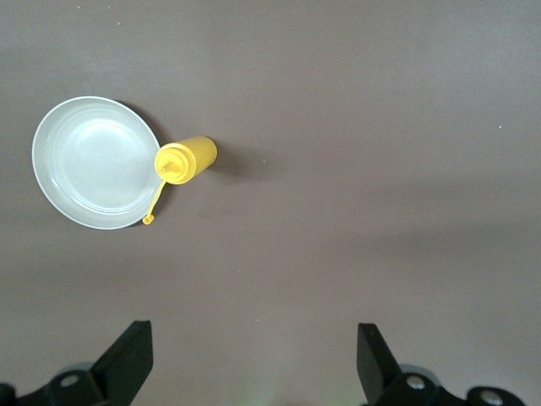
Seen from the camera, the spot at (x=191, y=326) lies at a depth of 61.2 centimetres.
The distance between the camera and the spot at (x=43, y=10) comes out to 49.5 centimetres.
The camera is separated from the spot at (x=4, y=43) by 51.0 centimetres.
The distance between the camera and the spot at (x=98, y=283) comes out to 60.1 centimetres.
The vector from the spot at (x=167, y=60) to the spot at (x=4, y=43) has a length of 23.5 centimetres.
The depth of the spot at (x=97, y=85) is 51.7 centimetres.
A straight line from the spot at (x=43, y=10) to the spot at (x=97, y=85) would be 11.9 centimetres long.
